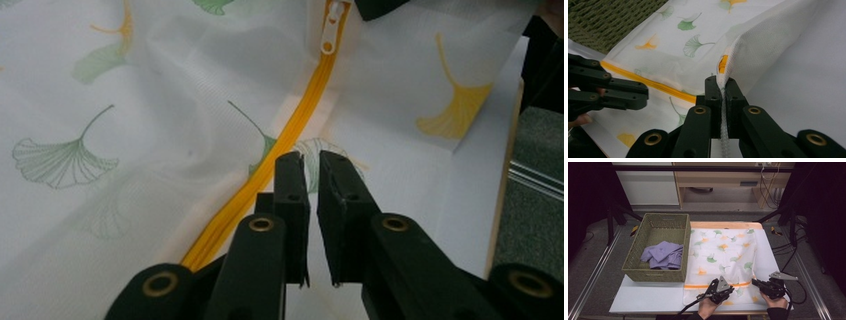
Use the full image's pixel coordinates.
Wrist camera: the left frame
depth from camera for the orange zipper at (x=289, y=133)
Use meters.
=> ~0.179 meters
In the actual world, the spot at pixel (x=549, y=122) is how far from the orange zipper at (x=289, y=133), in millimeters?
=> ~1472 millimeters
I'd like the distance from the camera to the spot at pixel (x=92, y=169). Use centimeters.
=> ~15.5 centimeters
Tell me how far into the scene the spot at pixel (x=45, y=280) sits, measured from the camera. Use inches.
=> ~4.7 inches
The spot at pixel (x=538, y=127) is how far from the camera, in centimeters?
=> ~117.8 centimeters
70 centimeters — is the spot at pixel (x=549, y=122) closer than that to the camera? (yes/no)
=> no
